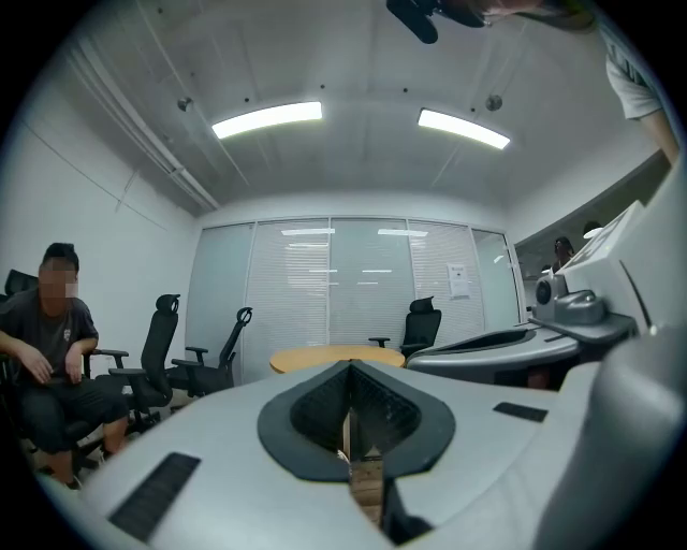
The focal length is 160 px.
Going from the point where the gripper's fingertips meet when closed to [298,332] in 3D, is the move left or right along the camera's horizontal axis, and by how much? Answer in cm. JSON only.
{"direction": "left", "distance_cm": 55.3}

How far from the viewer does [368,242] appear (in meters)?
2.085

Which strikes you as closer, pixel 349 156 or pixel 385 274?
pixel 385 274

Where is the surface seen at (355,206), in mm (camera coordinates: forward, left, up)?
(2231, -158, 1017)

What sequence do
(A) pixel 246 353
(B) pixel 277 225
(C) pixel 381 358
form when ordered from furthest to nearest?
(B) pixel 277 225 > (A) pixel 246 353 > (C) pixel 381 358

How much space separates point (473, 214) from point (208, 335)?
4526 millimetres

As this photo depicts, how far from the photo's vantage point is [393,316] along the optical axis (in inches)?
72.86

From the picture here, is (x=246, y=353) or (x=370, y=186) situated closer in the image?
(x=246, y=353)

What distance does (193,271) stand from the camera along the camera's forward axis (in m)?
2.017

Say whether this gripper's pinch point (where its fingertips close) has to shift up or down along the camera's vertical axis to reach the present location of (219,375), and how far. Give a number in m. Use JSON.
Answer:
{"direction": "down", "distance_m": 0.770}

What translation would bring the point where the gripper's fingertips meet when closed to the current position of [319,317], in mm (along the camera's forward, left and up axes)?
(1758, 310, -426)

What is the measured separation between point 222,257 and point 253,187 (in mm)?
1299

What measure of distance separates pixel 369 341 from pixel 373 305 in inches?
16.36

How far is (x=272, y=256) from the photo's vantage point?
2058mm

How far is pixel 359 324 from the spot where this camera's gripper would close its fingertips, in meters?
1.801

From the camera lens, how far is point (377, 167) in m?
2.395

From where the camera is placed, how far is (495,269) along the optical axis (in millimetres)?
1997

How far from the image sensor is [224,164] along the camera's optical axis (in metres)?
2.078

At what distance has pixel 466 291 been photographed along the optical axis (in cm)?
191.6

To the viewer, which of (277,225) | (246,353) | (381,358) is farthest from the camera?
(277,225)

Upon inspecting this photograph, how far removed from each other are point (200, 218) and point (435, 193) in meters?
4.103

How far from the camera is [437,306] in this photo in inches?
73.76

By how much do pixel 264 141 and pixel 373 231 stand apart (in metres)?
2.237

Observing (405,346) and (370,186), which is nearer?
(405,346)

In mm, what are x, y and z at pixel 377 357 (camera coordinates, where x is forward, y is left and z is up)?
(1116, -240, -595)

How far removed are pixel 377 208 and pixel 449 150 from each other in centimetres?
173.7

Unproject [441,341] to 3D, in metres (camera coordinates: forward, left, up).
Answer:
(1.767, -1.205, -0.800)
